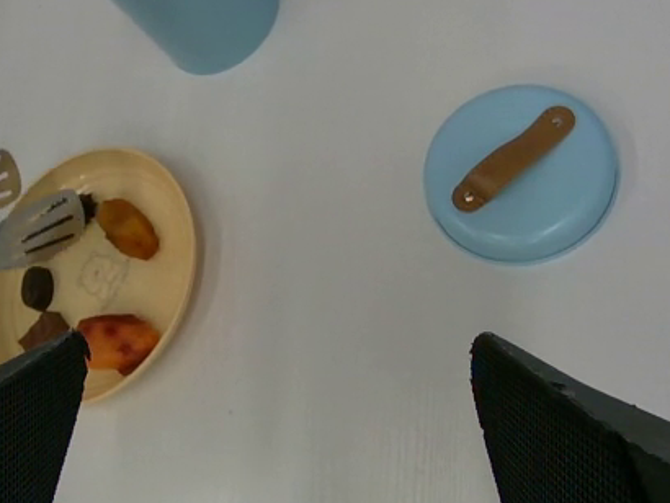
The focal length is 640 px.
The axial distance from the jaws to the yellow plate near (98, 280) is 21.9 centimeters.
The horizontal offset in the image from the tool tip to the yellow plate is 14.1 centimeters left.
